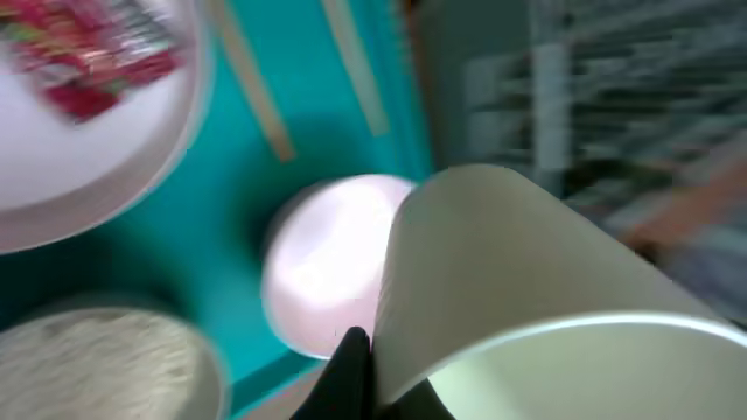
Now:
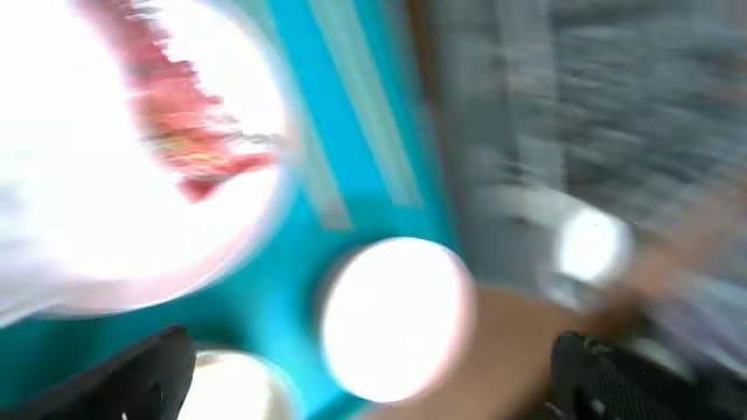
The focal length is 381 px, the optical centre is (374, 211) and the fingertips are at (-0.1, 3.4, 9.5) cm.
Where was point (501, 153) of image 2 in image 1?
[507, 71]
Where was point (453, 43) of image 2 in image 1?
out of view
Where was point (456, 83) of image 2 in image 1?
out of view
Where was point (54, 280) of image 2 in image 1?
out of view
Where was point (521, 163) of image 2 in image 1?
[532, 88]
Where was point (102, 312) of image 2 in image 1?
out of view
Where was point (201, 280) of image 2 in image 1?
[108, 216]
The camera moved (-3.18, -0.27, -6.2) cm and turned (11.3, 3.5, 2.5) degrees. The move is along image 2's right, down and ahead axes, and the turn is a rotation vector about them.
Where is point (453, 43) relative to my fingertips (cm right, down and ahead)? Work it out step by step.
Match in image 1: out of view, so can't triangulate
Depth ≈ 28.2 cm
Right of the camera = (x - centre x) × depth / focal length = (453 - 374) × 28.2 / 381 = 5.8 cm
Down from the camera = (y - centre y) × depth / focal length = (43 - 211) × 28.2 / 381 = -12.4 cm
From the fingertips = (right, down, depth) - fingertips = (5.8, -12.4, 28.2) - (-0.1, 3.4, 9.5) = (5.9, -15.8, 18.7) cm
Between the fingers? no
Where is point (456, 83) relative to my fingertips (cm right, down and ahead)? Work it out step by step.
Match in image 1: out of view, so can't triangulate
Depth ≈ 29.2 cm
Right of the camera = (x - centre x) × depth / focal length = (456 - 374) × 29.2 / 381 = 6.3 cm
Down from the camera = (y - centre y) × depth / focal length = (83 - 211) × 29.2 / 381 = -9.8 cm
From the fingertips = (right, down, depth) - fingertips = (6.3, -9.8, 29.2) - (-0.1, 3.4, 9.5) = (6.4, -13.2, 19.7) cm
Between the fingers? no
